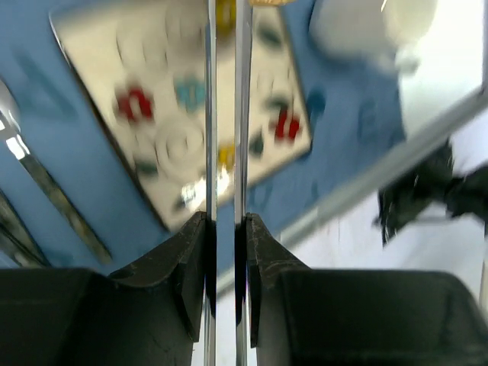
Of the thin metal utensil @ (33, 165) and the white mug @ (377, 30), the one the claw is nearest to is the thin metal utensil.
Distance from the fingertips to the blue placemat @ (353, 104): 0.34 m.
